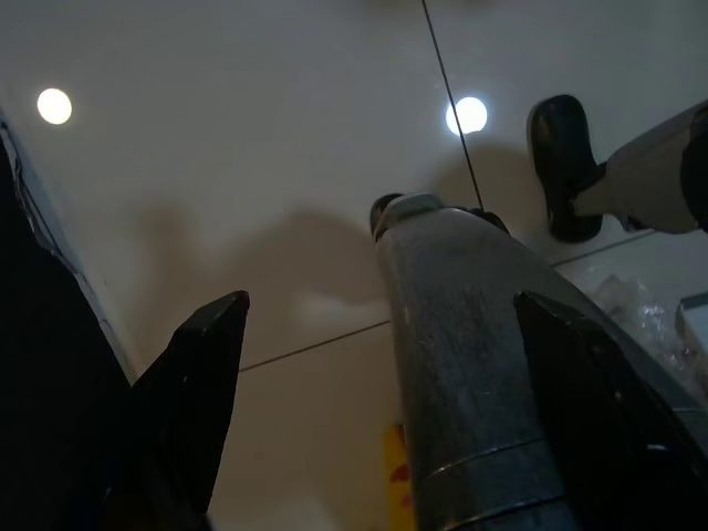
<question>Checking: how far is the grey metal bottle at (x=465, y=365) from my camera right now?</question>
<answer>Approximately 4.7in.</answer>
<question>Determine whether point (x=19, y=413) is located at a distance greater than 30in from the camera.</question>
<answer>No</answer>
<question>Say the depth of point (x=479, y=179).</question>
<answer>Estimated at 22.0in.</answer>
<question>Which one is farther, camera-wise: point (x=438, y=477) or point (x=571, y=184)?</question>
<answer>Point (x=571, y=184) is more distant.</answer>
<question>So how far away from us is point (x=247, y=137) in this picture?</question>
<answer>The depth is 21.3in.</answer>
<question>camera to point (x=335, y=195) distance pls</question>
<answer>About 21.9in.</answer>
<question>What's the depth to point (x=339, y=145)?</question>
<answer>Looks like 21.5in.</answer>
